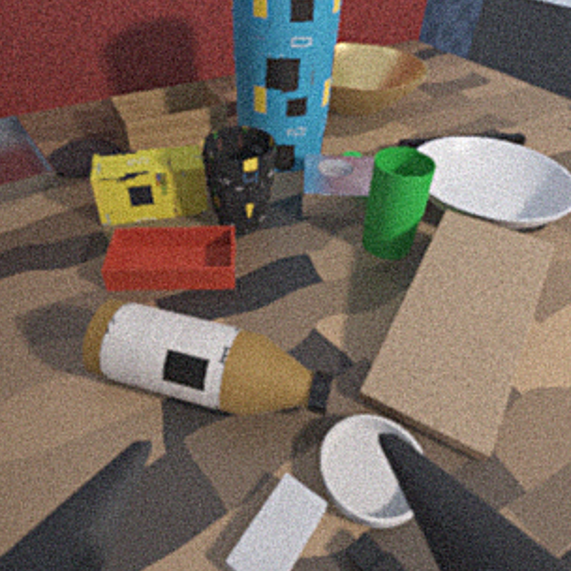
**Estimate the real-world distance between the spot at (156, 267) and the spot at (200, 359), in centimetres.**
14.0

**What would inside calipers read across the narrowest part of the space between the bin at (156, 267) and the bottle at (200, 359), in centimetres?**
5.1

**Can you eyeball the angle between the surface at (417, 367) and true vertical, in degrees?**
75

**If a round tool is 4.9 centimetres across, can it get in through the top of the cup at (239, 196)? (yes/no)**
yes

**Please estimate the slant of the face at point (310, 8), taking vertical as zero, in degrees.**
0

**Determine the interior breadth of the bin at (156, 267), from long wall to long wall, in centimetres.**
5.9

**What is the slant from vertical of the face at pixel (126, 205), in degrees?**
0

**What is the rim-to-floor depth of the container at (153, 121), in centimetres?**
5.7

